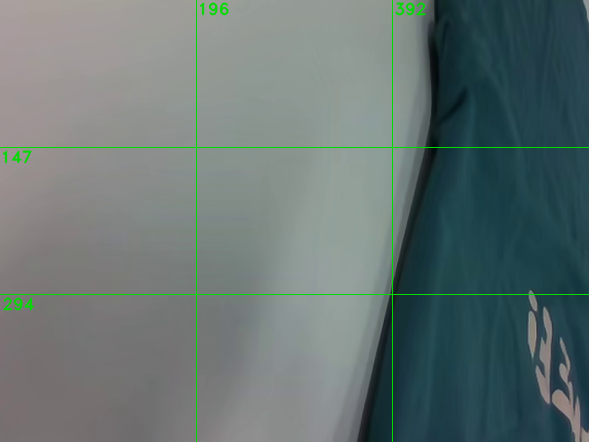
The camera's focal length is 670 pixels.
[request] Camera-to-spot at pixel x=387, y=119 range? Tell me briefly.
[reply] Maybe 0.264m.
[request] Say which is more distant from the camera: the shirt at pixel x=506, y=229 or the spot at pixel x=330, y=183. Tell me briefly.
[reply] Probably the shirt at pixel x=506, y=229.
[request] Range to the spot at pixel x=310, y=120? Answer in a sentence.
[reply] I'd estimate 0.214m.
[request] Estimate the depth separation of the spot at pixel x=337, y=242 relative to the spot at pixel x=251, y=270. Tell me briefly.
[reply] Estimated 0.040m.
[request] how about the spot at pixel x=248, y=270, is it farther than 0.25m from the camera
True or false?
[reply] false
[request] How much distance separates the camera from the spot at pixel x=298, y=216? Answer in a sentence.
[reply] It's 0.201m away.
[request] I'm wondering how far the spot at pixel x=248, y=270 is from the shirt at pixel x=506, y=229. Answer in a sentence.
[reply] I get 0.224m.
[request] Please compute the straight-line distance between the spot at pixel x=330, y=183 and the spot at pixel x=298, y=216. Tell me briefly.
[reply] Best guess: 0.024m.
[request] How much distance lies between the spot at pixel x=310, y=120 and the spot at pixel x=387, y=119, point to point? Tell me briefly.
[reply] Estimated: 0.060m.
